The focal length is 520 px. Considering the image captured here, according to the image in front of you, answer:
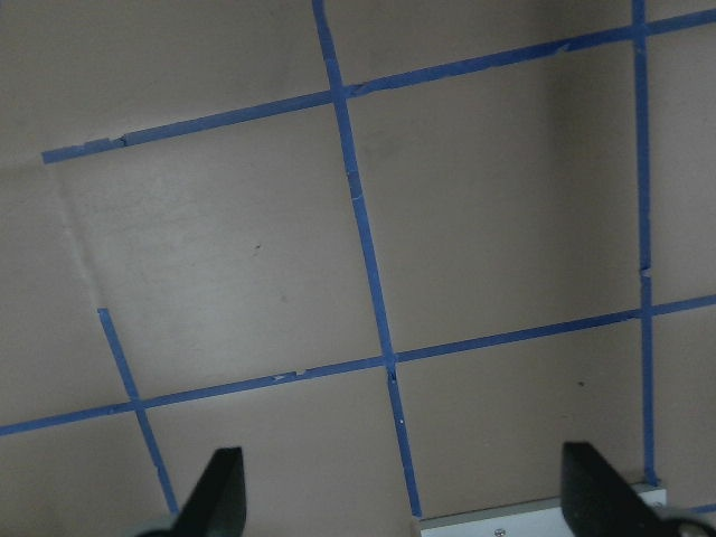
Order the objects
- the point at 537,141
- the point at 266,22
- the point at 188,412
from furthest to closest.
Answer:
the point at 188,412 > the point at 537,141 > the point at 266,22

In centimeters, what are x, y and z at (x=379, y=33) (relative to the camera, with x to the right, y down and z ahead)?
(1.6, -18.3, 39.9)

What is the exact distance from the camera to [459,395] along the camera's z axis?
50.5 cm

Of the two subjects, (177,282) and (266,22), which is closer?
(266,22)

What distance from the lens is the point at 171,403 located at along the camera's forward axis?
502 mm

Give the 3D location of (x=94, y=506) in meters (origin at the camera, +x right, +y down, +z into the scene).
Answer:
(-0.278, 0.247, 0.542)

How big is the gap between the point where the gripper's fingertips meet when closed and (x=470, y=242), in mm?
317

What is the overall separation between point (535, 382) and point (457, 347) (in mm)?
87

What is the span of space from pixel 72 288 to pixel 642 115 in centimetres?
50.9

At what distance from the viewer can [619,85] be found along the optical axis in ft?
1.36

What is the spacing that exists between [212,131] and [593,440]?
46.8cm

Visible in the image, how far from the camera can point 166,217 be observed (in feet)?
1.46

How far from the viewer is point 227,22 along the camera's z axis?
1.297 feet

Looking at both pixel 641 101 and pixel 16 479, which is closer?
pixel 641 101

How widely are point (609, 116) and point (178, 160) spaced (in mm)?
354

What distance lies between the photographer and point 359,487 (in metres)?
0.54

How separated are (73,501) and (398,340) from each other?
38.2 cm

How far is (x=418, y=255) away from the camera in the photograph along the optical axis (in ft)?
1.50

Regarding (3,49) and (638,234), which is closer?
(3,49)

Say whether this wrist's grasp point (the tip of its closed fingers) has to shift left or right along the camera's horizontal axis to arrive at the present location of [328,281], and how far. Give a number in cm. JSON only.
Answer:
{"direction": "left", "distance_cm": 4.0}

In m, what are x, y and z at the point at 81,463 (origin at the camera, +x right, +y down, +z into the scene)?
(-0.282, 0.196, 0.523)

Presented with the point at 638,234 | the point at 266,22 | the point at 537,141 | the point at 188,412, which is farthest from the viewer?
the point at 188,412

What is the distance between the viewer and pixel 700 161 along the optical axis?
0.43 meters

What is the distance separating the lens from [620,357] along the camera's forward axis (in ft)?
1.62

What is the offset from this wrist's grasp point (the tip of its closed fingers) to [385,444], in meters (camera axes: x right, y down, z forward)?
(0.014, 0.118, 0.362)

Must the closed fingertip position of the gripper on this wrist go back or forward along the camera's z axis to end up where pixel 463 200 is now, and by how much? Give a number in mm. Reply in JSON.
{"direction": "forward", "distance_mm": 282}

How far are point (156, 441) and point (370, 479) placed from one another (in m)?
0.22
